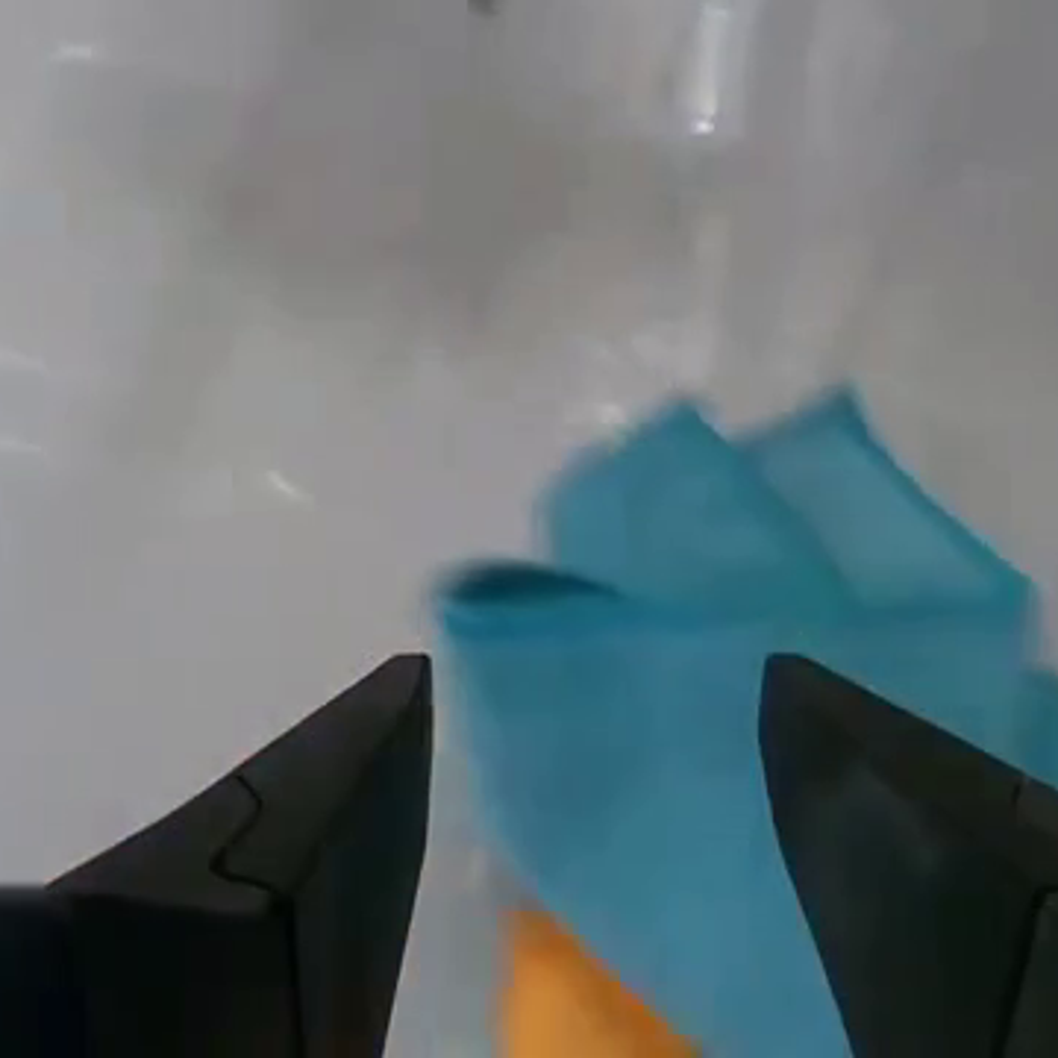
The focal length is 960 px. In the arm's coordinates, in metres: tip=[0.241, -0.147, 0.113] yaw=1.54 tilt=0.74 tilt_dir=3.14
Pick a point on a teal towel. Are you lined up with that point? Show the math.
Teal towel: at (753, 545)
Going straight down, the gripper lands at: (579, 824)
Offset right in the image ≈ 0.045 m
Offset up in the image ≈ 0.065 m
Image right, in the arm's axes = (cos(yaw), sin(yaw)) = (cos(1.54), sin(1.54)) = (0.031, 1.000)
Image up, in the arm's axes = (-sin(yaw), cos(yaw)) = (-1.000, 0.031)
Move = offset right × image right + offset up × image up = 0.045 × (0.031, 1.000) + 0.065 × (-1.000, 0.031) = (-0.064, 0.047) m
Target = tip + move = (0.241, -0.147) + (-0.064, 0.047) = (0.177, -0.100) m
Length of the move = √((-0.064)² + 0.047²) = 0.079 m
Lined up (within 0.02 m)? 0.079 ≥ 0.02, so no
